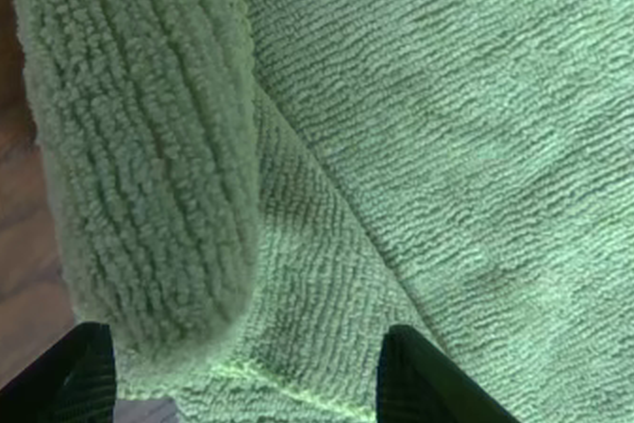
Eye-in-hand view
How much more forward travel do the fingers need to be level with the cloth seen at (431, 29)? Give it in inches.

2.2

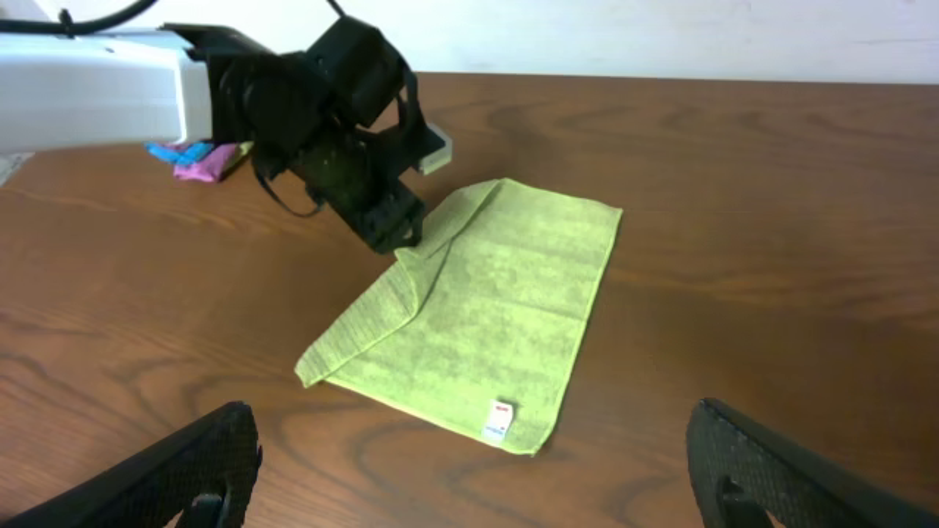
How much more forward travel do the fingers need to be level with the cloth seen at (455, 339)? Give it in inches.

13.5

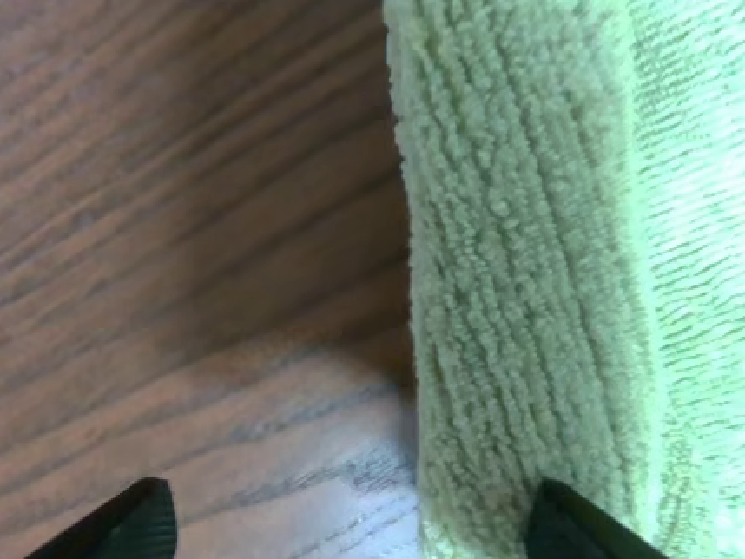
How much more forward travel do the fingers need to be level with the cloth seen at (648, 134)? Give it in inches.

1.5

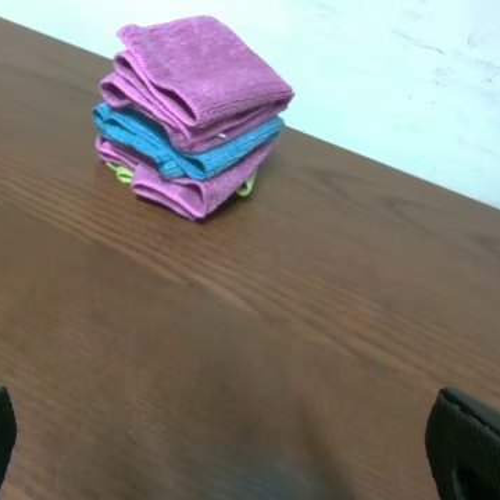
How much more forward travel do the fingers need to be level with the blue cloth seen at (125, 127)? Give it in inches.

11.8

